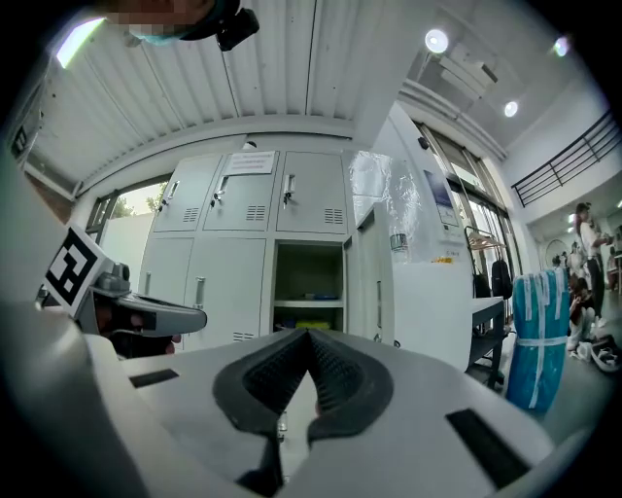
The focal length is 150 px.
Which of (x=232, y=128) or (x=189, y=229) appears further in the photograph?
(x=232, y=128)

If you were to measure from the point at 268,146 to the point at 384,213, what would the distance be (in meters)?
1.396

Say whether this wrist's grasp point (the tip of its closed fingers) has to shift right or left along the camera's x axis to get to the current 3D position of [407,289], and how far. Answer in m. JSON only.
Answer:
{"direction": "right", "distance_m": 0.311}

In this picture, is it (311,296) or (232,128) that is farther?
(232,128)

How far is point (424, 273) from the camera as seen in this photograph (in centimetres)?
42.6

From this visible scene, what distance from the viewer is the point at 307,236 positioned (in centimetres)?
50.0

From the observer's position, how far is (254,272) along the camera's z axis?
0.453 metres

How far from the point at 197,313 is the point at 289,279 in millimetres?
667

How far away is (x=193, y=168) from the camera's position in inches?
21.33

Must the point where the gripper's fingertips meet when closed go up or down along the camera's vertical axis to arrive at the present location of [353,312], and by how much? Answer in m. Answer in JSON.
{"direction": "down", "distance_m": 0.129}

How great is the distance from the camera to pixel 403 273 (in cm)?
42.3

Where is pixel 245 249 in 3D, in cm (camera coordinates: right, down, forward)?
(-22.2, -1.3, 47.0)

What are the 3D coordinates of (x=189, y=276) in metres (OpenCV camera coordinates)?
(-0.428, 0.081, 0.424)

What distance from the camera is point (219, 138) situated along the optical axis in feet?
3.734

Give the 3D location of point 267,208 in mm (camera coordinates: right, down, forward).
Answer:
(-160, -165, 516)

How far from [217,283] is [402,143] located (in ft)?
7.605

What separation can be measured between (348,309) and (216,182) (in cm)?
72.0

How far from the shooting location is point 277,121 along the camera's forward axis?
111.3cm

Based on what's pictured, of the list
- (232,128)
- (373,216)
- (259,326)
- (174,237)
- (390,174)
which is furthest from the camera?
(232,128)

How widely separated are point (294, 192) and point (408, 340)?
0.649 meters

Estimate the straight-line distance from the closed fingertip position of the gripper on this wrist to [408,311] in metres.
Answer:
0.437

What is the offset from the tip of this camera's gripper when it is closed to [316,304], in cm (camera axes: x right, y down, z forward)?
(2.5, 13.0, 40.0)

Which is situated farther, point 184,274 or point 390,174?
point 390,174

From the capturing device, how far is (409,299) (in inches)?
15.79

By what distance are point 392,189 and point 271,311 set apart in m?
0.771

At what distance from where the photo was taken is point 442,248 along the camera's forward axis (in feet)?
3.486

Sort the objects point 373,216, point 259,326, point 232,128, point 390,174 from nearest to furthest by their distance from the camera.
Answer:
point 373,216
point 259,326
point 390,174
point 232,128
